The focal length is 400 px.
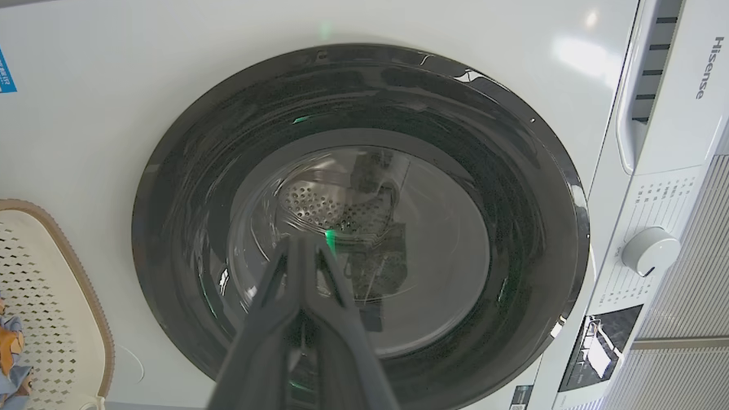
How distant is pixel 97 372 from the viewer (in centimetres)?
45.7

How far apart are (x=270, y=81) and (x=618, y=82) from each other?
0.283 meters

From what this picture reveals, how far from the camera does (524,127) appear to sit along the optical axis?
1.078ft

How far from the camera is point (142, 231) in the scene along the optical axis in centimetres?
37.8

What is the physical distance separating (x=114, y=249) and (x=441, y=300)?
1.258 feet

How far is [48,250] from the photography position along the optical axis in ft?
1.291

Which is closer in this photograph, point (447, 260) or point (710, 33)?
point (710, 33)

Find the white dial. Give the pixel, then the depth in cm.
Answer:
(647, 251), 43.7 cm

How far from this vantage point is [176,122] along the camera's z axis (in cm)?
32.9

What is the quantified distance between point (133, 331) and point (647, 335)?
1717 millimetres

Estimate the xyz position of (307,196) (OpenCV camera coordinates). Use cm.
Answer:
(-6.6, -1.0, 45.9)

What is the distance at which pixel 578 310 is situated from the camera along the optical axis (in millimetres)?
485

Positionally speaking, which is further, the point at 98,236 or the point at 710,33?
the point at 98,236

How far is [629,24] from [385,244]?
307 mm

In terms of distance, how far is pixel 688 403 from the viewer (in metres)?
1.803

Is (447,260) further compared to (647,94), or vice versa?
(447,260)

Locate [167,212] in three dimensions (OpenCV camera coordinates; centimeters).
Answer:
(-19.0, 0.8, 36.8)

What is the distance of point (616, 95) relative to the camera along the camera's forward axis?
1.146ft
